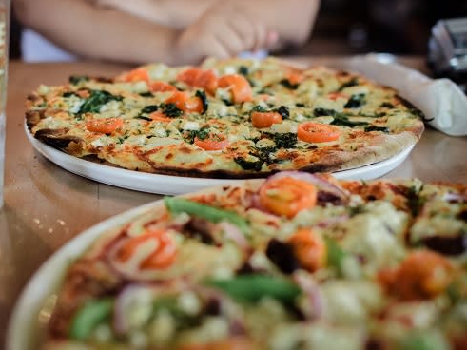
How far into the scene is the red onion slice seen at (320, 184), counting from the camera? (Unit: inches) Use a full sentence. From the viewpoint of this photo, the red onion slice seen at (320, 184) is 23.3 in away.
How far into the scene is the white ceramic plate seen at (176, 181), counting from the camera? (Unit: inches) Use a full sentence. From the viewpoint of this photo, the white ceramic plate seen at (176, 181) is 25.8 in away.
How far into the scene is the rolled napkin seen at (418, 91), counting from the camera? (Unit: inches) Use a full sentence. From the viewpoint of this photo, the rolled napkin seen at (418, 91) is 32.9 in away.
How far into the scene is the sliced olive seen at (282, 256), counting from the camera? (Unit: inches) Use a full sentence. From the viewpoint of this photo, the sliced olive seen at (282, 256) is 20.5 in away.
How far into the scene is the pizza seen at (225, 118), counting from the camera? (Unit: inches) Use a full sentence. From the viewpoint of this photo, the pizza seen at (225, 118) is 31.4 in away.
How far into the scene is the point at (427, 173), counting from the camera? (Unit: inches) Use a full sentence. From the viewpoint of this photo, the point at (427, 173) is 28.5 in away.
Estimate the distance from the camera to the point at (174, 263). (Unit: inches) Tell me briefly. The depth at the point at (174, 263) is 20.4 in.
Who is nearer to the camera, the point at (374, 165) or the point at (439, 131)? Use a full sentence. In this photo, of the point at (374, 165) and the point at (439, 131), the one closer to the camera is the point at (374, 165).
